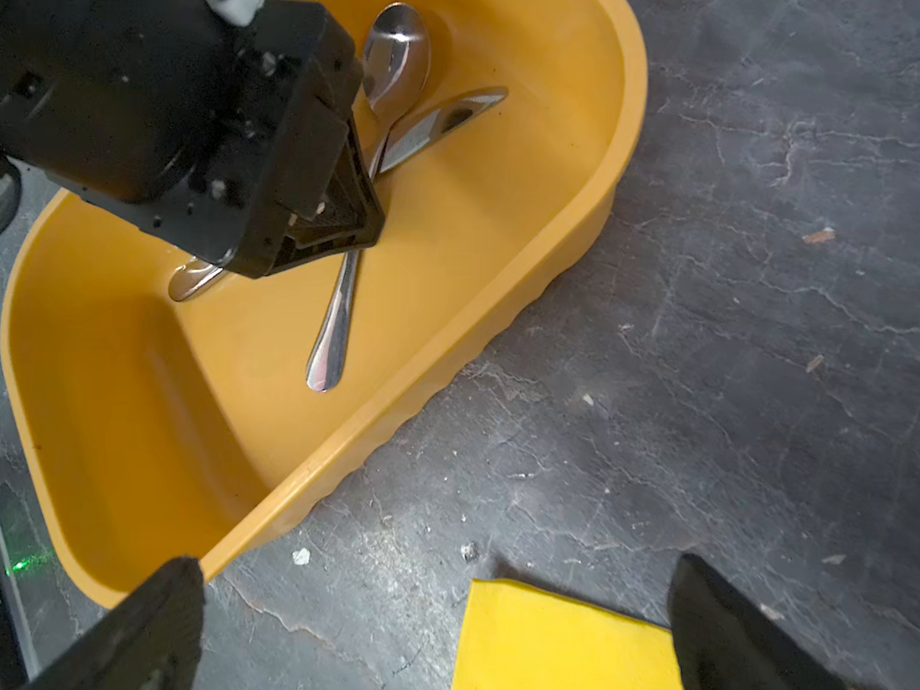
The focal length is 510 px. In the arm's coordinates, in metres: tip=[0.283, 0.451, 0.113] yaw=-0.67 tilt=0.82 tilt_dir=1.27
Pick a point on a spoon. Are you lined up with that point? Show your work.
Spoon: pixel (398, 44)
Spot straight below the gripper: (528, 529)
Offset right in the picture ≈ -0.041 m
Offset up in the picture ≈ 0.187 m
Picture right, in the arm's axes = (cos(yaw), sin(yaw)) = (cos(-0.67), sin(-0.67)) = (0.784, -0.621)
Picture up, in the arm's axes = (-sin(yaw), cos(yaw)) = (0.621, 0.784)
Move = offset right * picture right + offset up * picture up = -0.041 * (0.784, -0.621) + 0.187 * (0.621, 0.784) = (0.084, 0.172) m
New position = tip + move = (0.283, 0.451) + (0.084, 0.172) = (0.367, 0.623) m
Distance to move = sqrt(0.084^2 + 0.172^2) = 0.191 m
Lined up (within 0.02 m)? 0.191 >= 0.02, so no
